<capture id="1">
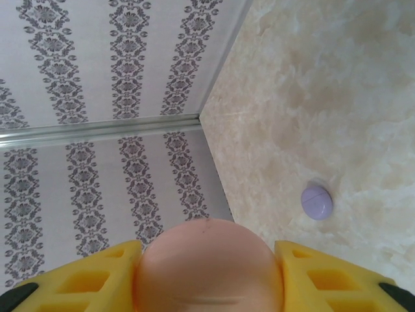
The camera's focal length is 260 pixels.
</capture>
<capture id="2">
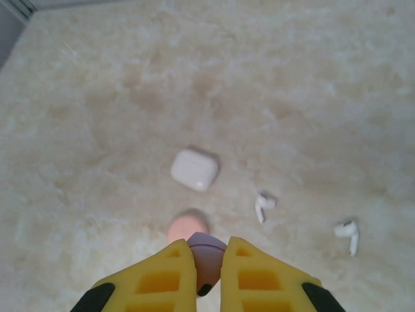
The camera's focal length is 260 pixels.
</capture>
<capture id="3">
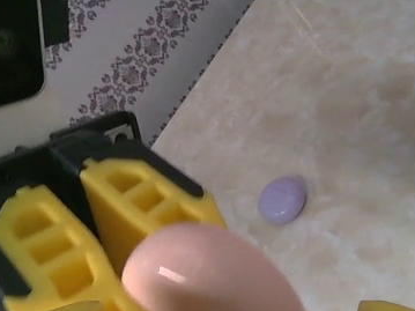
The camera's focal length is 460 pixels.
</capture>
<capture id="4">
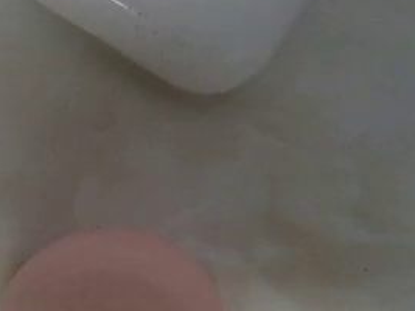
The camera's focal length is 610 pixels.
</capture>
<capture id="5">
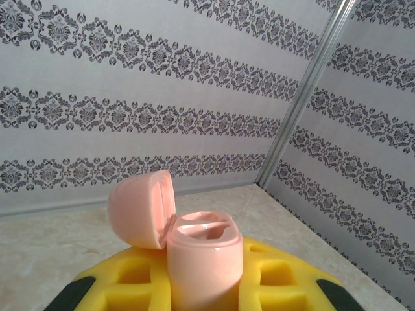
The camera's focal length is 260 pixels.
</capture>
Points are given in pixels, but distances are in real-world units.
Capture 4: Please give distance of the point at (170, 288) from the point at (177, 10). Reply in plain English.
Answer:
Looks like 5.3 centimetres.
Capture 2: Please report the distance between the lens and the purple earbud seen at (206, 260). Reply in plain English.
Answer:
8.3 centimetres or so.
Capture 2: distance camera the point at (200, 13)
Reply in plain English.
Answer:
Maybe 45.2 centimetres.
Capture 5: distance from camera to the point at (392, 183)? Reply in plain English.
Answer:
65.2 centimetres from the camera.
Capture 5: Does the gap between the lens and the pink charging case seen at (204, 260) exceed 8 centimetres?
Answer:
Nope.
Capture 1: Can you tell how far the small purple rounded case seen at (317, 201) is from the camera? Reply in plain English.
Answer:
I'd say 35.9 centimetres.
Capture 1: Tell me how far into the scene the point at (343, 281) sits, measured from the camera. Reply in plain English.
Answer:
7.0 centimetres or so.
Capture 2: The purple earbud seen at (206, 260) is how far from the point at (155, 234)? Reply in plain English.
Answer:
Looks like 25.5 centimetres.
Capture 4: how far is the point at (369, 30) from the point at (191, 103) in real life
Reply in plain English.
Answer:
Approximately 4.1 centimetres.
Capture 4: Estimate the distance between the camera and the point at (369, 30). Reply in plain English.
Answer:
I'd say 14.5 centimetres.
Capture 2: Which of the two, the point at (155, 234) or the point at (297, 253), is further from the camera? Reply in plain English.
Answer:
The more distant is the point at (155, 234).
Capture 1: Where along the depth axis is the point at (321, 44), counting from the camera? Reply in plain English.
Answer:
It's about 33.5 centimetres away.
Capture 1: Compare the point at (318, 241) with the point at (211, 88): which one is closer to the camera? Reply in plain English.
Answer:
The point at (318, 241) is the nearer one.
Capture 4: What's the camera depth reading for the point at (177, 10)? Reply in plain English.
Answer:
Around 11.9 centimetres.
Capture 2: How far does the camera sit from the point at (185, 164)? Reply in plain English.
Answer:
Maybe 32.4 centimetres.
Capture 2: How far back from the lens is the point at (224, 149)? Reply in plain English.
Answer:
34.0 centimetres.
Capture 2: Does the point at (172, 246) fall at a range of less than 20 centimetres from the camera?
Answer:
Yep.
